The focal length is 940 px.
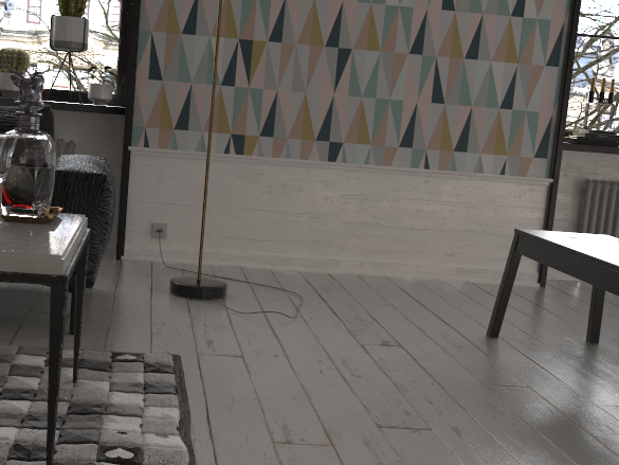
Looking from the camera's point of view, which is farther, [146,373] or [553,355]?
[553,355]

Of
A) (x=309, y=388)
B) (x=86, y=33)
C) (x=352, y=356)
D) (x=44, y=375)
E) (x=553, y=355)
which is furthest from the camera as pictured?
(x=86, y=33)

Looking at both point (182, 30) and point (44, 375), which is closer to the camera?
point (44, 375)

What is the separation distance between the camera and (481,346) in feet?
12.2

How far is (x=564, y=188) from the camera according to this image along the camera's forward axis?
5.55 m

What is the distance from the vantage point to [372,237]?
5106 mm

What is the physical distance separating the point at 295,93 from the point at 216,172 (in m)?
0.59

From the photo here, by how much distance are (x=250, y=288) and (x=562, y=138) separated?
1954mm

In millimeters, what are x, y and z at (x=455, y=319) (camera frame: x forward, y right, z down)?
(4181, 637, 380)

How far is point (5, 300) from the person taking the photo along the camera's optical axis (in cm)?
368

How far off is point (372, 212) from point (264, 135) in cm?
72

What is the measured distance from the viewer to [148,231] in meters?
4.90

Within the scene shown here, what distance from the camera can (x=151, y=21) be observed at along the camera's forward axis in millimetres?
4753

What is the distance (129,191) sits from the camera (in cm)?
485

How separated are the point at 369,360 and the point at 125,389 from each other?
1.00m

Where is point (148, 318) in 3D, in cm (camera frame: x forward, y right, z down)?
(363, -63, 34)

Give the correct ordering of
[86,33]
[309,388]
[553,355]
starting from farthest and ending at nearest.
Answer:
[86,33] > [553,355] > [309,388]

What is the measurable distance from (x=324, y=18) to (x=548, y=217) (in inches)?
64.2

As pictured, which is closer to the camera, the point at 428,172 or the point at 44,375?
the point at 44,375

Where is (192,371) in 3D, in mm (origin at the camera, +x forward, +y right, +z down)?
(2981, -376, 444)

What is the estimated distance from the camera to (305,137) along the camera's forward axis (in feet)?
16.3

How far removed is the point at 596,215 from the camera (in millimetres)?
5491

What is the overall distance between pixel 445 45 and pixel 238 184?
132 centimetres
